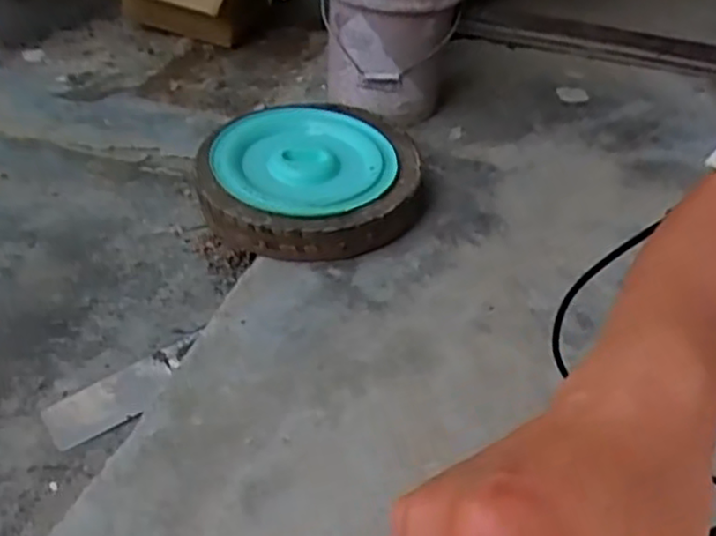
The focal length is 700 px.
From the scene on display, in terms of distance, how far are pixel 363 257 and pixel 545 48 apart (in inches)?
48.20

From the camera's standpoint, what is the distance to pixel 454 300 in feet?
3.93

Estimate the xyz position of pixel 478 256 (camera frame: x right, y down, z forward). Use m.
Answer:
(0.225, -0.021, 1.304)

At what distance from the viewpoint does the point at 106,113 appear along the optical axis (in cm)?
165.3

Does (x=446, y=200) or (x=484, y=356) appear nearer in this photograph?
(x=484, y=356)

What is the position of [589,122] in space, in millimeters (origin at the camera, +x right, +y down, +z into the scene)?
(570, -360, 1722)

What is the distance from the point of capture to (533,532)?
163 millimetres

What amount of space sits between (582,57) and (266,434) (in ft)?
5.31

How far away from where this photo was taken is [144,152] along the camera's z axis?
4.874ft

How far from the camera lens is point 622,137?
168.7 cm

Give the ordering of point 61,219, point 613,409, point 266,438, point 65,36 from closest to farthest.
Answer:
1. point 613,409
2. point 266,438
3. point 61,219
4. point 65,36

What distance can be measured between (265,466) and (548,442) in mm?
763

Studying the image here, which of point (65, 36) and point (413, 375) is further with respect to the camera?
point (65, 36)

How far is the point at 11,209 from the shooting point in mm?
1480

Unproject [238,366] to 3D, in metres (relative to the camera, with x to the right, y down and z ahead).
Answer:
(-0.178, 0.147, 1.044)

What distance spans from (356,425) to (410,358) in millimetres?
165

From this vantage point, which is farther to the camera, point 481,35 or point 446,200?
point 481,35

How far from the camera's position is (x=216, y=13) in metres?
1.86

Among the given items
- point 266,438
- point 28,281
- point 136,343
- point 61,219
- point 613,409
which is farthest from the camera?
point 61,219

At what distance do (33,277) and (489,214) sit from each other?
89.4 centimetres

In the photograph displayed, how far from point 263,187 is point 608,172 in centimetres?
76.8

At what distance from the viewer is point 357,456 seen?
915 millimetres

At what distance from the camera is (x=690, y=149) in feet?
5.37
